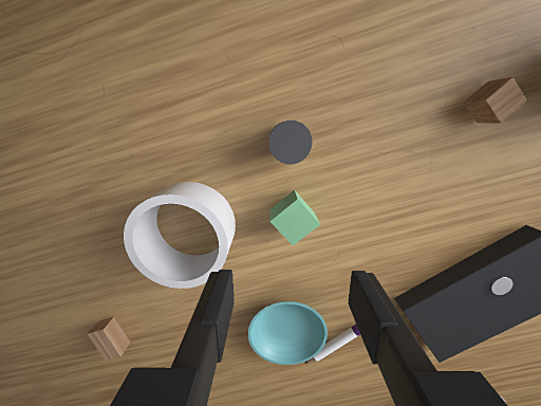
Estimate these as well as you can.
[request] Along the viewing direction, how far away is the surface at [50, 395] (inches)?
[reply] Roughly 13.5 in.
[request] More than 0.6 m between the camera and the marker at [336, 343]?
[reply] no
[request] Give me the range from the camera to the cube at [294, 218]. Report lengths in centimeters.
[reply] Approximately 22.6 cm.
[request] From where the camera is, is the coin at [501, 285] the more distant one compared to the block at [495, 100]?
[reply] yes
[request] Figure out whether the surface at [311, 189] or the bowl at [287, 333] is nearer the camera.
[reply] That would be the surface at [311, 189].
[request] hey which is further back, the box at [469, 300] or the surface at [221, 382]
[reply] the surface at [221, 382]
